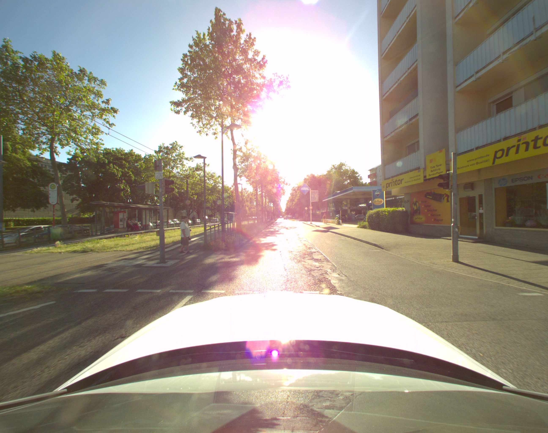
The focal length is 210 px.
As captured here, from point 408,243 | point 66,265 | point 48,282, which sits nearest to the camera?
point 48,282

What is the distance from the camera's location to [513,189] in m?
12.7

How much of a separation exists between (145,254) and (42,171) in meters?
40.1

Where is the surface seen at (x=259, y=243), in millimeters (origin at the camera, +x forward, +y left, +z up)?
(11577, 1051, -1571)

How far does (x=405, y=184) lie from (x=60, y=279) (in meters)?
15.5

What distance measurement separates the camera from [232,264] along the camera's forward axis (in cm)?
652

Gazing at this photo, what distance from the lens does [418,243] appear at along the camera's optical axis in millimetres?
9643

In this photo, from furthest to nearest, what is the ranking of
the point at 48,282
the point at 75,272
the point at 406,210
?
the point at 406,210, the point at 75,272, the point at 48,282

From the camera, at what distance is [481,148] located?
7932mm

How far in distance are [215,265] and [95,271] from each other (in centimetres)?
324

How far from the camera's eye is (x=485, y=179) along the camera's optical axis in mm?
9484

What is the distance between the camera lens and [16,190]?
28577 mm

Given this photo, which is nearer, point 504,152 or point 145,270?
point 145,270

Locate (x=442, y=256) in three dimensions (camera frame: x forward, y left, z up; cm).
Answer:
(731, -588, -145)

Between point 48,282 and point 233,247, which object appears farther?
point 233,247

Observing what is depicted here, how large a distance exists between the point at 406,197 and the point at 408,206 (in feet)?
2.25

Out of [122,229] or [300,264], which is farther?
[122,229]

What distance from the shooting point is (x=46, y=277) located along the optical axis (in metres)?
5.21

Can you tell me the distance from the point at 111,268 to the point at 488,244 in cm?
1403

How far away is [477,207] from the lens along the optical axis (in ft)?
32.3

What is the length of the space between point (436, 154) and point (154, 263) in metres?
13.3

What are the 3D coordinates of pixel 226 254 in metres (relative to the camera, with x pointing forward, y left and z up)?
(8.34, 2.09, -1.57)

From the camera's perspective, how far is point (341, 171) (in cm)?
6340
